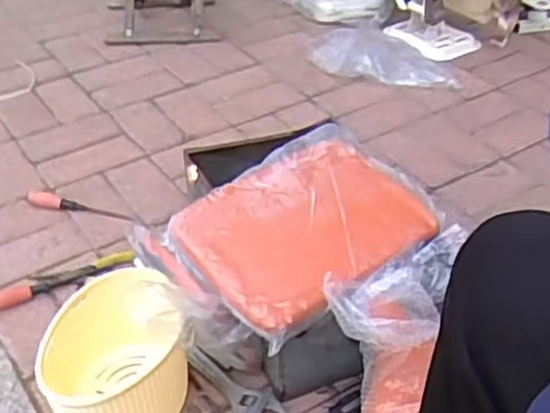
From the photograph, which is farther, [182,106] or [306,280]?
[182,106]

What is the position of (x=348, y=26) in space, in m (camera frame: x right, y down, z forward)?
(0.180, -0.436, 1.785)

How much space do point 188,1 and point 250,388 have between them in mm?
1196

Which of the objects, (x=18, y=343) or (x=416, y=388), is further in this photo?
(x=18, y=343)

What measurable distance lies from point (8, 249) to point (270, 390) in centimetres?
52.1

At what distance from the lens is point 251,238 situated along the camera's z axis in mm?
946

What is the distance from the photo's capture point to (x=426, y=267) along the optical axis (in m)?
0.928

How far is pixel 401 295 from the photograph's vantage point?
881 mm

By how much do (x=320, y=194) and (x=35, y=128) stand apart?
754 mm

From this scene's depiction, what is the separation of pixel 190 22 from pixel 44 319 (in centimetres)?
96.7

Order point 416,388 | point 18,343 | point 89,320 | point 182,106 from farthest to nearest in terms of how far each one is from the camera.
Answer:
1. point 182,106
2. point 18,343
3. point 89,320
4. point 416,388

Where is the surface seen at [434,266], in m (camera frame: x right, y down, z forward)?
(0.206, 0.077, 0.925)

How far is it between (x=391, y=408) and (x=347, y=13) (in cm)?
121.6

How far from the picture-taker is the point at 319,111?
5.111 ft

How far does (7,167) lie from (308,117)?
606 millimetres

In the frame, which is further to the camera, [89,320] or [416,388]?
[89,320]

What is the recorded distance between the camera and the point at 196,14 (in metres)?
1.830

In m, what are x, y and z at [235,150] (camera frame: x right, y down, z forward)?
(-0.063, -0.090, 1.192)

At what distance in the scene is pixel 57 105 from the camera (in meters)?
1.580

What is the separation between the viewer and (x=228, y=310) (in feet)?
2.954

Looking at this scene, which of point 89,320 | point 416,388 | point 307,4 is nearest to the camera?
point 416,388

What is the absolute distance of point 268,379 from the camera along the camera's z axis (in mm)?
1023

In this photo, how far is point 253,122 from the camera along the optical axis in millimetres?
1538
